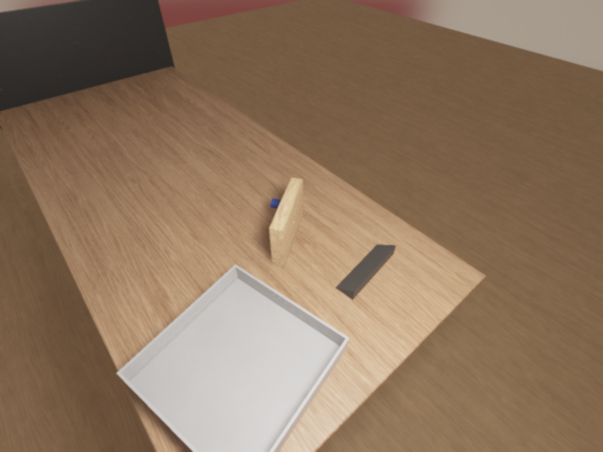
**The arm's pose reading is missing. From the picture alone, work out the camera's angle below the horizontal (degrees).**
approx. 46 degrees

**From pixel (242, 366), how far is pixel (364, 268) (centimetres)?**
approx. 30.6 centimetres

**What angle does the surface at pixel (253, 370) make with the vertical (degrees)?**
approx. 90 degrees

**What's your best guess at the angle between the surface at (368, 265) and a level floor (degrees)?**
approx. 34 degrees

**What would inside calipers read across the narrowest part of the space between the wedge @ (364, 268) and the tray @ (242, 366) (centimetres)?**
approx. 9.4 centimetres

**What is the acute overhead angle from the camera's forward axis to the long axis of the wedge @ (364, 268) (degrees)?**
approx. 41 degrees

